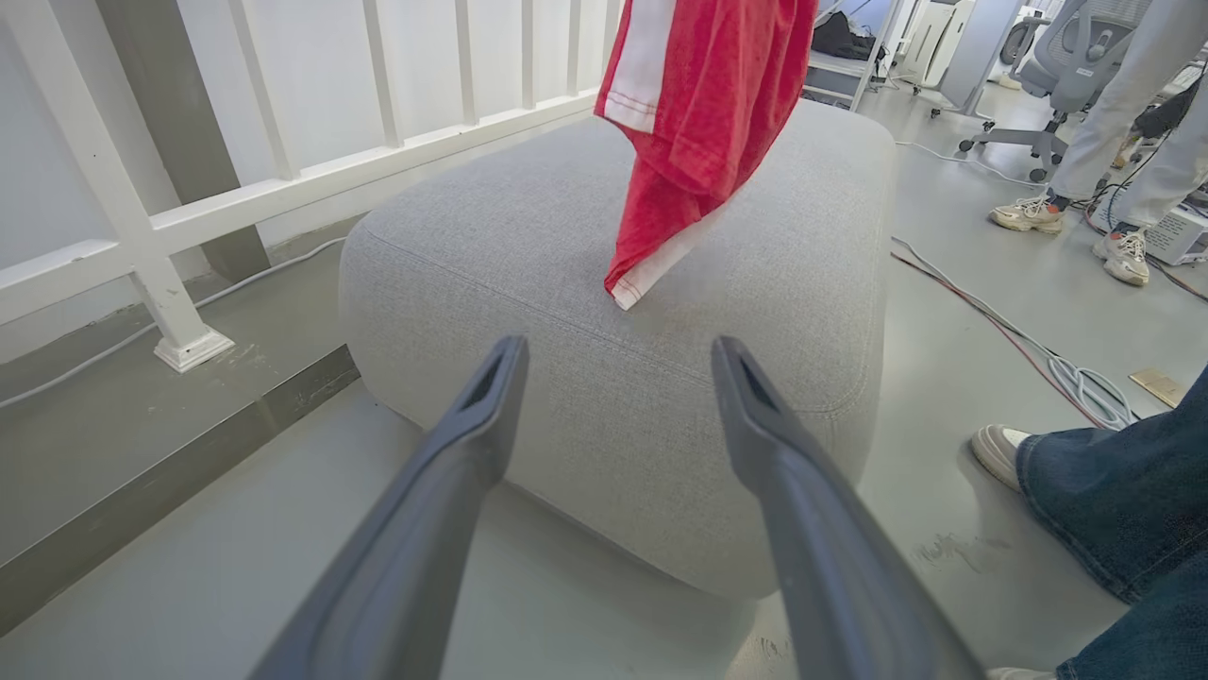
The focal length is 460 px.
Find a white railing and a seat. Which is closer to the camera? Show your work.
White railing: at (141, 235), depth ≈ 51.0 cm
Seat: at (529, 235), depth ≈ 43.7 cm
Compare the depths: 43.7 < 51.0
Answer: seat
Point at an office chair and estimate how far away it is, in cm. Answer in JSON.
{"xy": [1066, 66], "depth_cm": 178.5}
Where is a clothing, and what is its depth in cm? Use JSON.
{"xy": [708, 113], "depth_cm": 26.1}
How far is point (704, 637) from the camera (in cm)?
49.6
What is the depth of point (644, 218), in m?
0.326
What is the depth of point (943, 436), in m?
0.775
